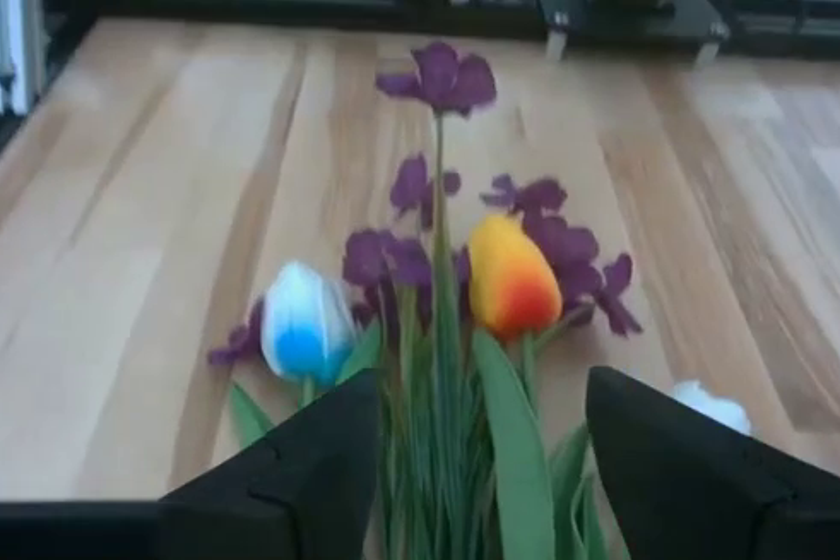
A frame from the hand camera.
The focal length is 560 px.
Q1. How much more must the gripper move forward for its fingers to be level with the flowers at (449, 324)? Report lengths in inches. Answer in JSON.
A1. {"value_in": 3}

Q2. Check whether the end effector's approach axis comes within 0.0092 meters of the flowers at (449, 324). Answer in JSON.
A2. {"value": false}

